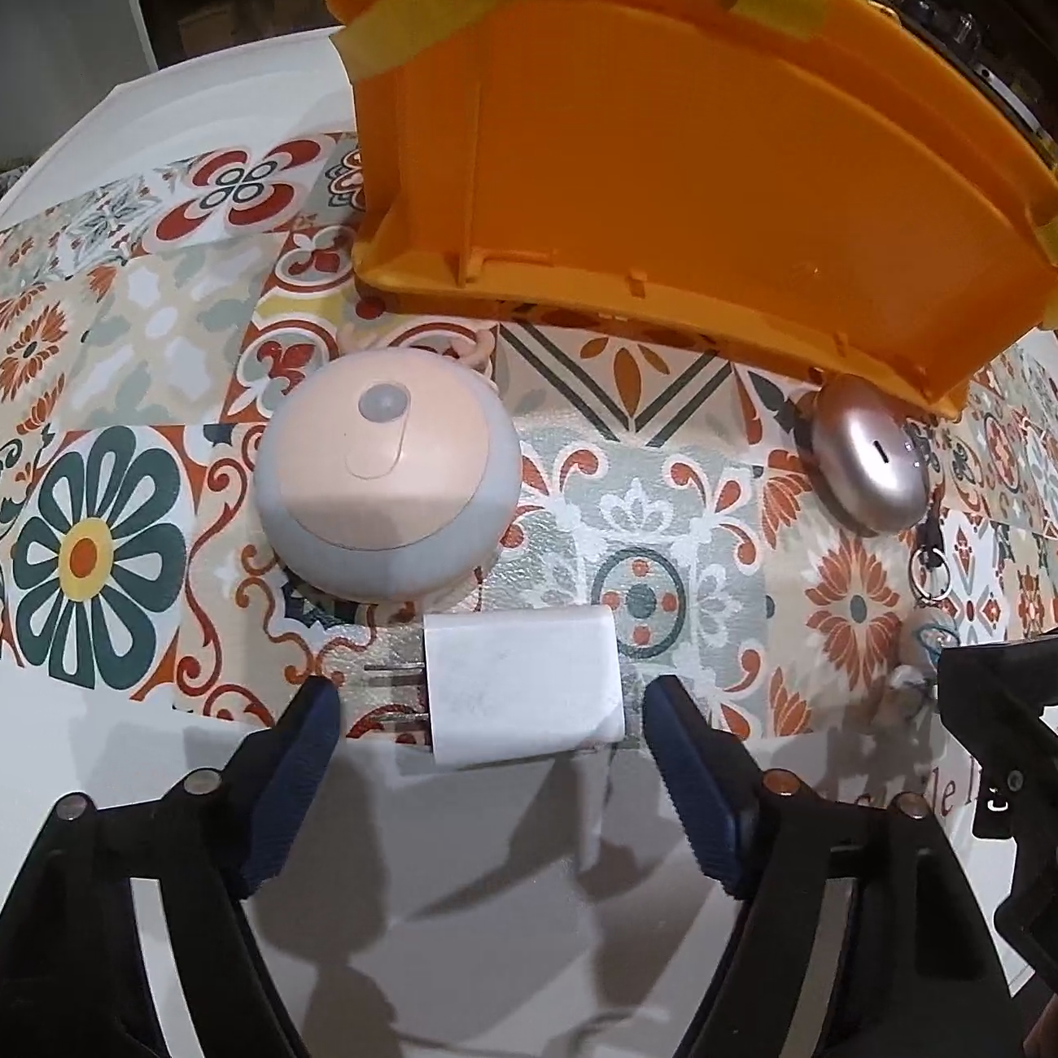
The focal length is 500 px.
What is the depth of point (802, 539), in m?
0.152
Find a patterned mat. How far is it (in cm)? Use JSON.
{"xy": [90, 326], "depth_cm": 15.5}
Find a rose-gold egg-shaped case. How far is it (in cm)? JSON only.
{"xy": [872, 465], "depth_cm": 13.4}
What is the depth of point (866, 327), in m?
0.147
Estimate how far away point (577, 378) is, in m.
0.159
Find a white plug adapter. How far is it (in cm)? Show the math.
Position in the image: (526, 688)
Opposite edges: (429, 692), (620, 676)
Size in pixels = sqrt((620 - 429)^2 + (692 - 676)^2) = 192 px
True size ≈ 4.5 cm
Distance from the camera = focal length * true size / size in pixels = 500 * 4.5 / 192 = 11.7 cm
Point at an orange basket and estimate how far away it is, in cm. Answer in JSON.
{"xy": [660, 163], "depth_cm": 10.2}
